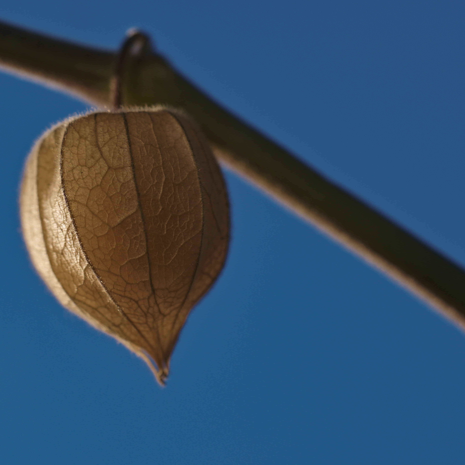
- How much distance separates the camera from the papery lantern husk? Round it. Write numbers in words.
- Thirteen centimetres
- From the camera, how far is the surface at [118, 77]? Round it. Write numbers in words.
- Fifteen centimetres
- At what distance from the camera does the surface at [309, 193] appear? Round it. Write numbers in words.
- Fourteen centimetres
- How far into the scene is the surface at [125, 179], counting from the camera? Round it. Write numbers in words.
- Fourteen centimetres
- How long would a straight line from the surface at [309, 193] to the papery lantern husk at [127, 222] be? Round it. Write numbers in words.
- Three centimetres
